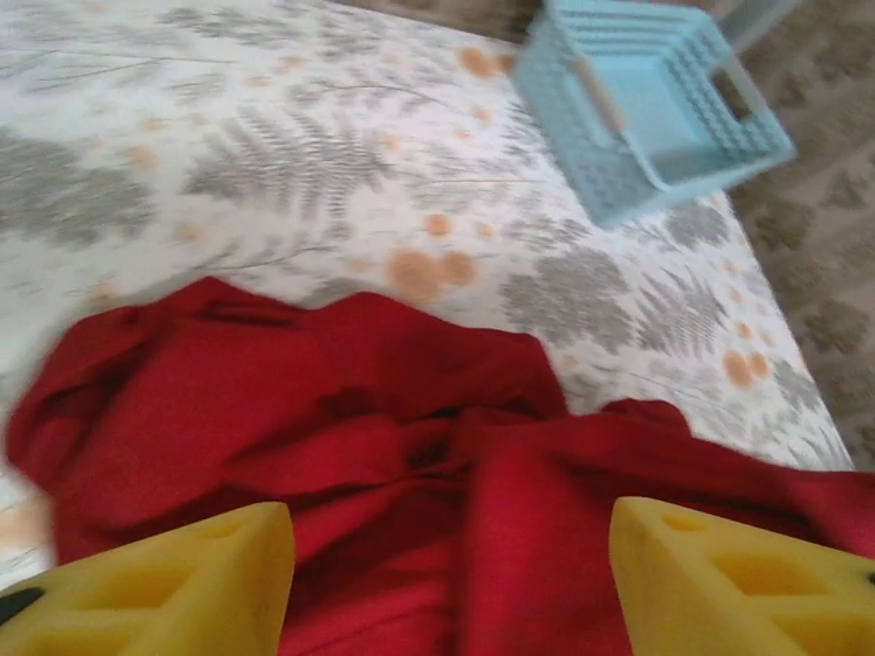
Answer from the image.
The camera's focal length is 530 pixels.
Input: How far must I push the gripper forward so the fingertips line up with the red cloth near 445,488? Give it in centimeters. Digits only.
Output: 15.0
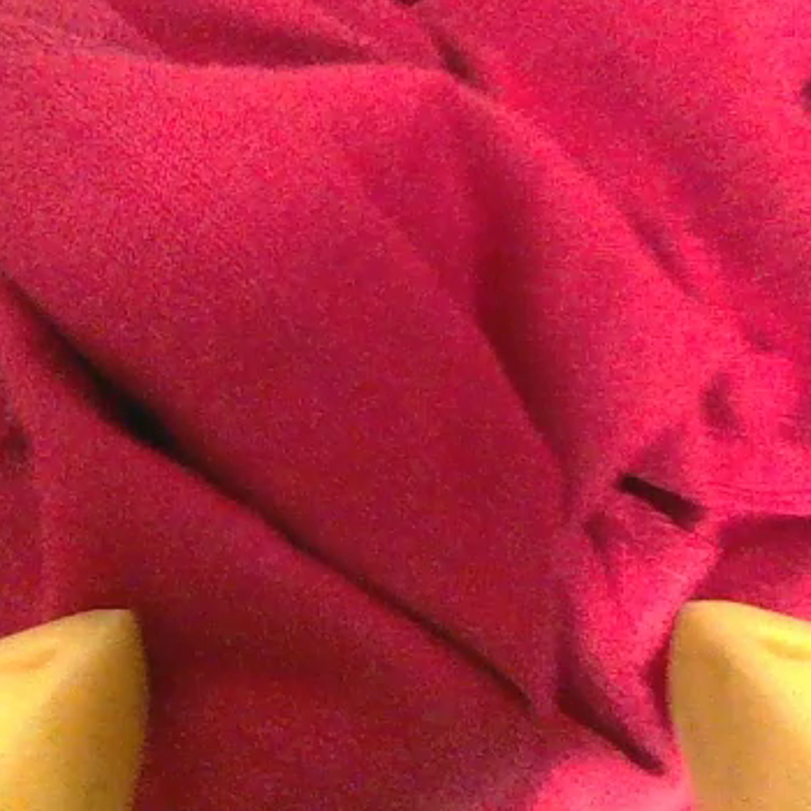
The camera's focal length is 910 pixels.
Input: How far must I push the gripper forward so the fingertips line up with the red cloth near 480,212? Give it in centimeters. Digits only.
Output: 5.1
